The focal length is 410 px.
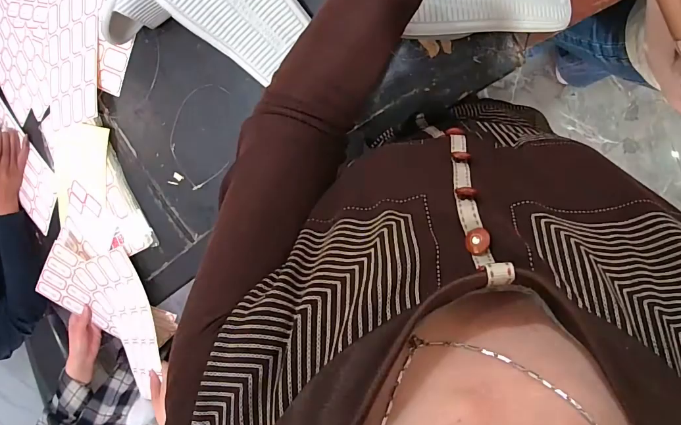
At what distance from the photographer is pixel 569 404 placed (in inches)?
5.10

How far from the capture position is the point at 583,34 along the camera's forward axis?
23.86 inches

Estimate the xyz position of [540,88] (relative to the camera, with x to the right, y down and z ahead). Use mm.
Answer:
(690, -438, 1249)

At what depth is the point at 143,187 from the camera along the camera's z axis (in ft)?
1.885

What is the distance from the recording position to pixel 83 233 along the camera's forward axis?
0.602 m

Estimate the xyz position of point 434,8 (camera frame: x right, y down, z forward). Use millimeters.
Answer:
(89, -209, 367)

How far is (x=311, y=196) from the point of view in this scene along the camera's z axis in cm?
26.6

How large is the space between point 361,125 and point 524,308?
0.367 metres

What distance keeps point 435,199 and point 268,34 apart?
0.309m

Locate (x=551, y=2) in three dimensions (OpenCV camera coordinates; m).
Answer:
(0.242, -0.254, 0.389)

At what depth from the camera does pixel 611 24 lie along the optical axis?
0.536 meters

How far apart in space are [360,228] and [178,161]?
1.350 feet

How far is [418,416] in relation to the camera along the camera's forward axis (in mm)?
151

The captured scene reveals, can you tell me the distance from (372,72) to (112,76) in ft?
1.478

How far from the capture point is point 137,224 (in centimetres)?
58.1

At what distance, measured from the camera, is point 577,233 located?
0.193 metres
